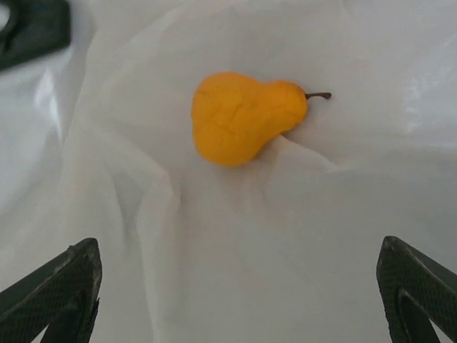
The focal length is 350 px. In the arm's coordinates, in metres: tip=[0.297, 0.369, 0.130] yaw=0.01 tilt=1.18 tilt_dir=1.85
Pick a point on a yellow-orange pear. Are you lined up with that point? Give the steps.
Yellow-orange pear: pixel (244, 117)
Going straight down, the gripper lands at: (370, 317)
Error right in the picture ≈ -0.045 m
Error up in the picture ≈ 0.121 m
Picture right, in the arm's axes = (cos(yaw), sin(yaw)) = (cos(0.01), sin(0.01)) = (1.000, 0.010)
Picture up, in the arm's axes = (-sin(yaw), cos(yaw)) = (-0.010, 1.000)
Move = error right * picture right + error up * picture up = -0.045 * (1.000, 0.010) + 0.121 * (-0.010, 1.000) = (-0.046, 0.121) m
Target = tip + move = (0.297, 0.369) + (-0.046, 0.121) = (0.251, 0.490) m
Distance to move = sqrt((-0.046)^2 + 0.121^2) = 0.129 m
Lined up (within 0.02 m)? 0.129 >= 0.02, so no
